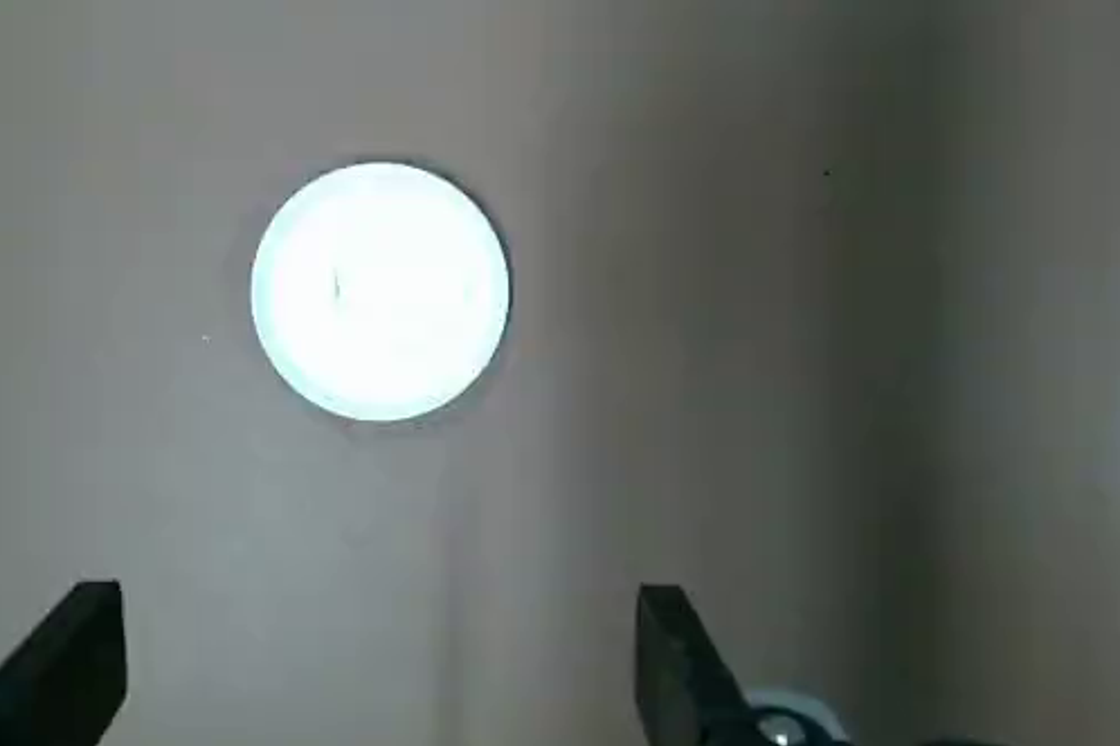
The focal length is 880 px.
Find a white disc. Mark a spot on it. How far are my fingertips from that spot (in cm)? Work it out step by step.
Where the fingertips would meet: pixel (385, 598), depth ≈ 15.6 cm
White disc: pixel (378, 270), depth ≈ 63.7 cm
Forward = object depth − fingertip depth = 63.7 − 15.6 = 48.1 cm
Right of the fingertips ≈ -3.0 cm
Down from the fingertips ≈ -8.3 cm
Distance = √(forward² + right² + down²) = √(48.1² + (-3.0)² + (-8.3)²) = 48.9 cm
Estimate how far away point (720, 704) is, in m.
0.105
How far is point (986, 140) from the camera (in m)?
0.637
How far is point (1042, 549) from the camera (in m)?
0.641
